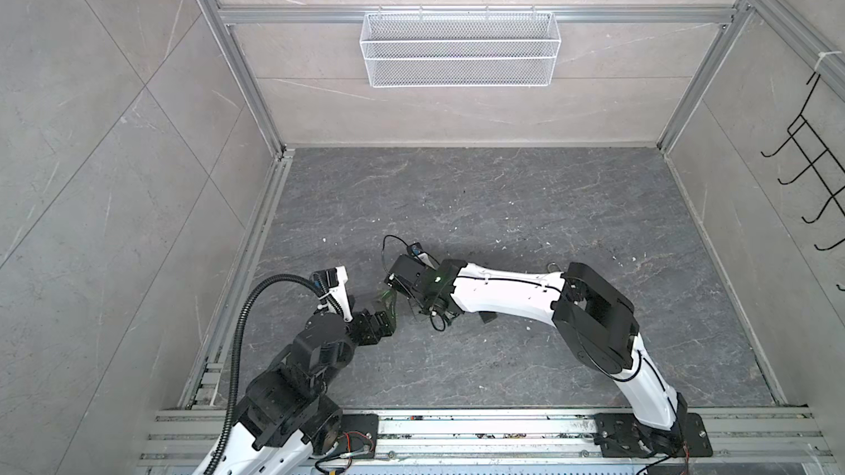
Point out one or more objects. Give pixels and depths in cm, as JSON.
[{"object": "white wire mesh basket", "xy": [401, 55], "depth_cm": 102.3}]
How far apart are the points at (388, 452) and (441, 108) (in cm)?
82.7
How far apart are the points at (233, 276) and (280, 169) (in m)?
0.337
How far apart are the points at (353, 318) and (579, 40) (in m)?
0.814
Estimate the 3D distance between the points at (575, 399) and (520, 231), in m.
0.396
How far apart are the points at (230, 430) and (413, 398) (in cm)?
36.4
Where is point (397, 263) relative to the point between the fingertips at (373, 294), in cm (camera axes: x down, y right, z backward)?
-7.0, 5.3, 5.8
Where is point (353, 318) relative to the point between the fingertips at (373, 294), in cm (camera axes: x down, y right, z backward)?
0.9, -1.2, 10.7
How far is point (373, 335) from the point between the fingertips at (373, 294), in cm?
11.1
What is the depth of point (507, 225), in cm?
105.5
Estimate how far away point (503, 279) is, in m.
0.597
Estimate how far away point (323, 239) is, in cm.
102.3
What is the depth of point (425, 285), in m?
0.703
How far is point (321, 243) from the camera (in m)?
1.021
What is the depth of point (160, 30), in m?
0.785
